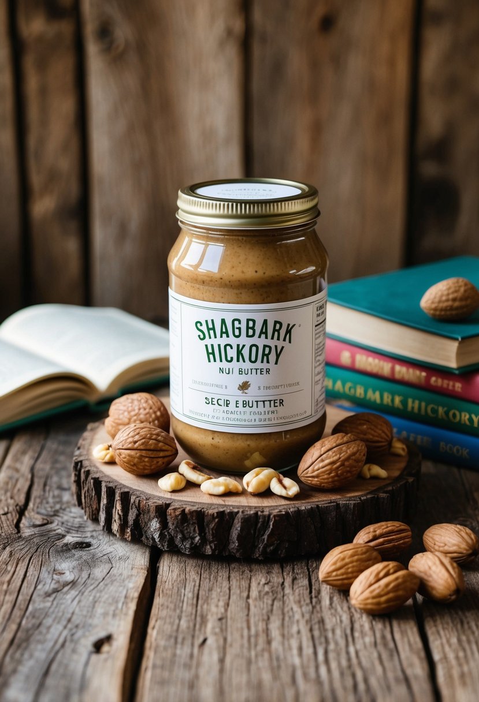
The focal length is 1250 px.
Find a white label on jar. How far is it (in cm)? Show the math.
Location: (248, 364)
Opposite edges: (170, 363), (323, 364)
Size in pixels = √((323 − 170)² + (364 − 363)²) = 153 px
True size ≈ 7.6 cm
Distance from the camera = focal length × true size ÷ size in pixels = 1250 × 7.6 ÷ 153 = 62.1 cm
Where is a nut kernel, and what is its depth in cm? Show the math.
Location: (221, 486)
Opposite edges: (199, 486), (240, 485)
Size in pixels = √((240 − 199)² + (486 − 485)²) = 41 px
True size ≈ 2.0 cm
Distance from the camera = focal length × true size ÷ size in pixels = 1250 × 2.0 ÷ 41 = 61.0 cm
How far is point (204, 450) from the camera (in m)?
0.642
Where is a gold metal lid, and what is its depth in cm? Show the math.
Location: (248, 203)
Opposite edges: (178, 204), (316, 203)
Size in pixels = √((316 − 178)² + (204 − 203)²) = 138 px
True size ≈ 6.8 cm
Distance from the camera = focal length × true size ÷ size in pixels = 1250 × 6.8 ÷ 138 = 61.6 cm
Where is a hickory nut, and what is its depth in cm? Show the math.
Location: (383, 588)
Opposite edges: (351, 600), (416, 575)
Size in pixels = √((416 − 351)² + (600 − 575)²) = 70 px
True size ≈ 3.2 cm
Distance from the camera = focal length × true size ÷ size in pixels = 1250 × 3.2 ÷ 70 = 57.1 cm
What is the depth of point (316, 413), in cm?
64.7
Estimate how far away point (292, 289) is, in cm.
61.7
